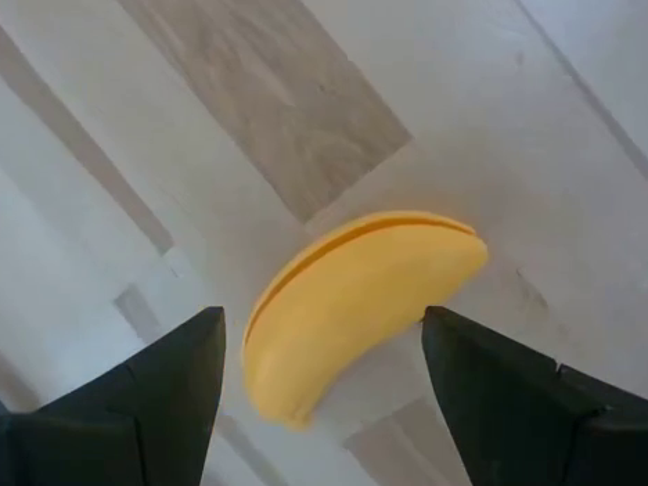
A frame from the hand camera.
depth of the spot at [431, 357]
Round it. Say it as you would aloud. Four inches
Tell me the distance from the viewpoint to the spot at [255, 421]. Round it. Say it as you would aloud. Seven inches
Is the spot at [96, 298] or is the spot at [279, 147] the farther one from the camera? The spot at [96, 298]
